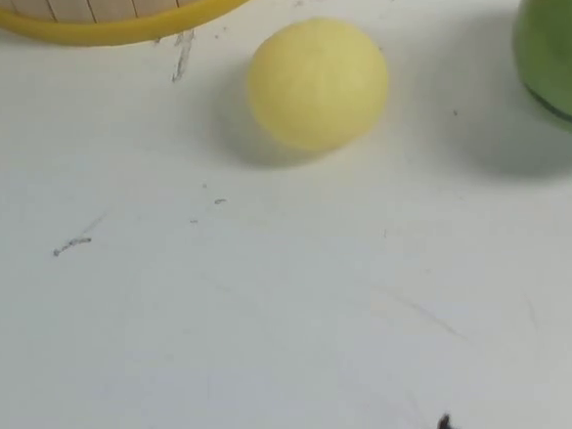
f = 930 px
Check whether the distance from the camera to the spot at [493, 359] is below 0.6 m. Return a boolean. True
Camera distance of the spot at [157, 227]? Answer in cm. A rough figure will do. The spot at [157, 227] sits about 37 cm away.
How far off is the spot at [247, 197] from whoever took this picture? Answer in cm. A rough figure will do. 38 cm, roughly.
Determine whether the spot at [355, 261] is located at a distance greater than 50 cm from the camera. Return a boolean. False
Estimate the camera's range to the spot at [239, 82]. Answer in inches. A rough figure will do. That's 16 in.
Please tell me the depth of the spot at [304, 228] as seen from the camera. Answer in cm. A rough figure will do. Estimated at 37 cm.
